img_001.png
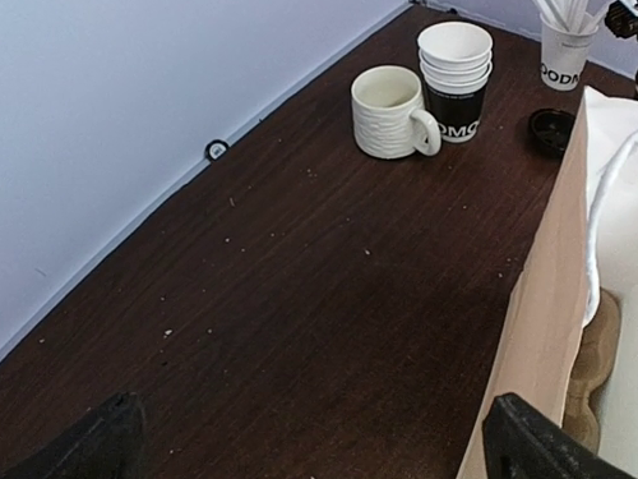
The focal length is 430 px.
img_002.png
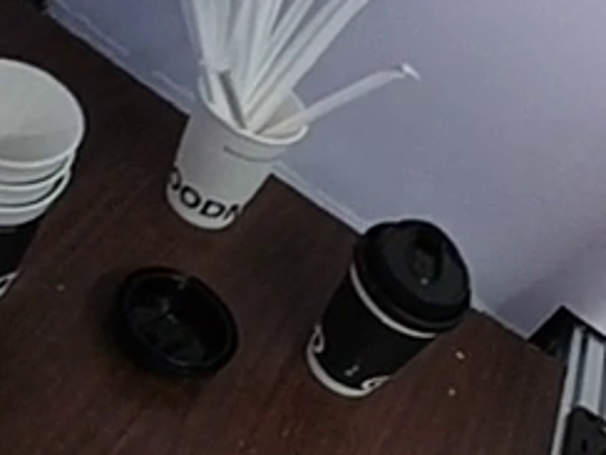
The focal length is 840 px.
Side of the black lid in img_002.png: right.
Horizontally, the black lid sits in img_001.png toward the right.
